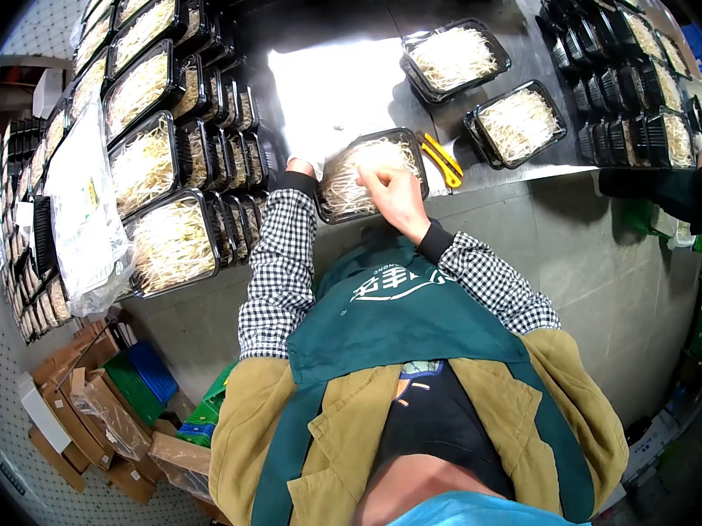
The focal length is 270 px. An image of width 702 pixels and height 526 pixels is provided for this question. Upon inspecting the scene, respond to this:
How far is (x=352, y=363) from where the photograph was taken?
0.228 metres

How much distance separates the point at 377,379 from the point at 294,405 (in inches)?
3.04

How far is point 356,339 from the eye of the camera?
25.4 centimetres

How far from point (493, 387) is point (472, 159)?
0.500m

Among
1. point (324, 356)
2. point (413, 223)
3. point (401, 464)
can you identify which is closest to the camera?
point (401, 464)

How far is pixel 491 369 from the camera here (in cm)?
18.6

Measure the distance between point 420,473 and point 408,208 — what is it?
0.985 ft

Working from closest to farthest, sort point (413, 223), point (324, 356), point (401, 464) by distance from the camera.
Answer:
point (401, 464), point (324, 356), point (413, 223)

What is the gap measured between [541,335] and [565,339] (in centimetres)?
3.5

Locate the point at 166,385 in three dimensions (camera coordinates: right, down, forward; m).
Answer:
(-1.602, 1.045, 1.773)

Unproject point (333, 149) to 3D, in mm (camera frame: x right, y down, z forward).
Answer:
(-26, -166, 372)

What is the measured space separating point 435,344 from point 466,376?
0.041 metres

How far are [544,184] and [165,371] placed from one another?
3.104 metres

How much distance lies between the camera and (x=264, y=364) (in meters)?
0.268

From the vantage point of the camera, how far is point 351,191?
0.434 meters

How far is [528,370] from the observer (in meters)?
0.192

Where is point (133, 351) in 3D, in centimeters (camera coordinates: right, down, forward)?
(-199.6, 79.5, 178.3)

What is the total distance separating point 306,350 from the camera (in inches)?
10.67

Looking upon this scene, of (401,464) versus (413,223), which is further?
(413,223)

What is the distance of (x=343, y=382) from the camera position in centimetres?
22.1

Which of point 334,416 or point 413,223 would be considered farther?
point 413,223

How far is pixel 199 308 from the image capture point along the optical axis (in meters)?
1.566
